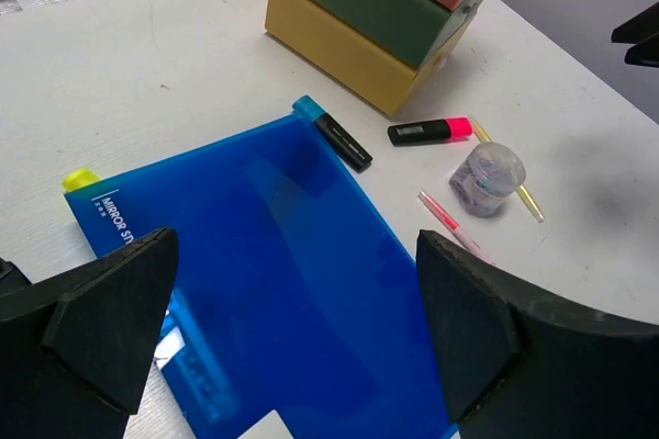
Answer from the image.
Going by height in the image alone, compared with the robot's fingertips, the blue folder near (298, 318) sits lower.
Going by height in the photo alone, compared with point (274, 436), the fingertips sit higher.
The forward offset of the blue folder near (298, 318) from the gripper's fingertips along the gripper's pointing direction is 6.3 cm.
